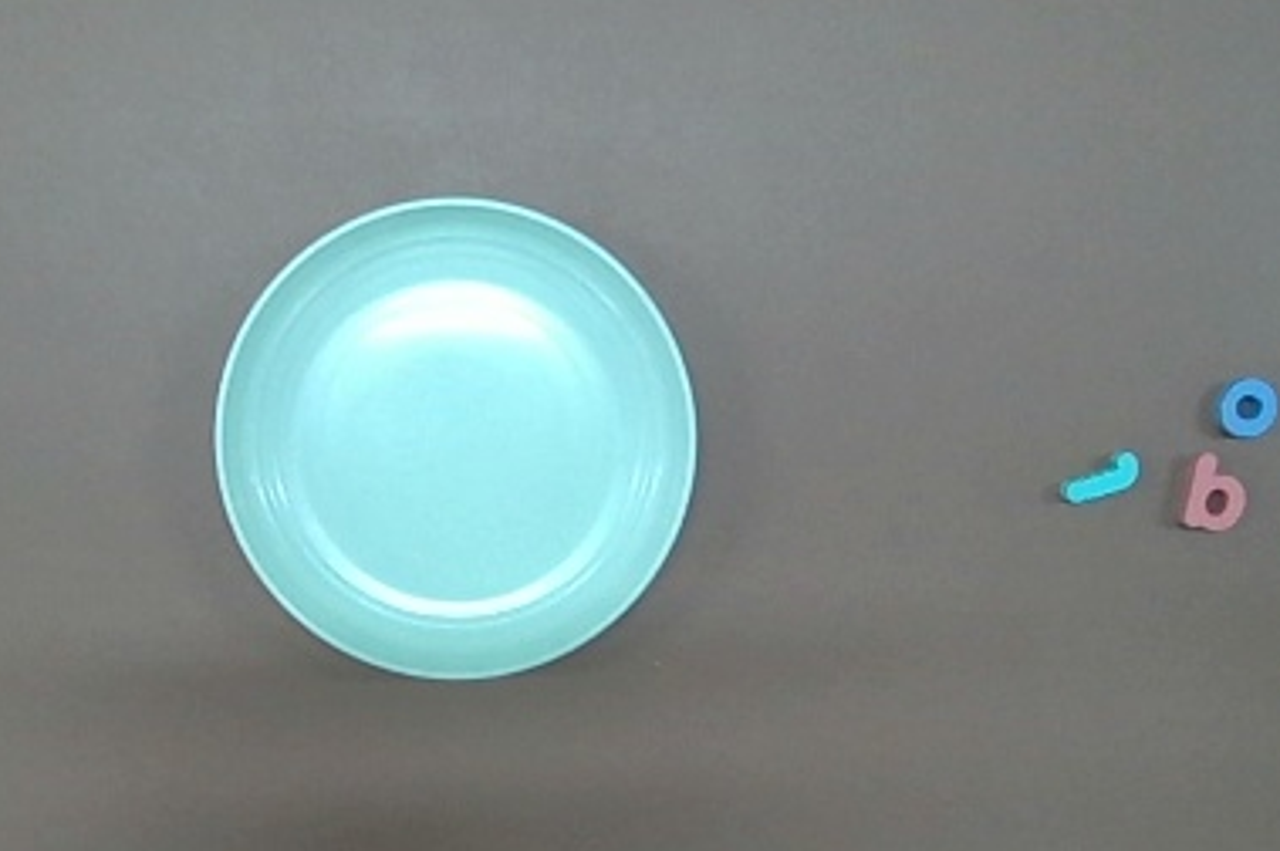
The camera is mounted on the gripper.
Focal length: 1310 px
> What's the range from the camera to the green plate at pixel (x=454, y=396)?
I'd say 21.8in.
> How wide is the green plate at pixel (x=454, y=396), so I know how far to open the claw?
I'd estimate 7.7in.
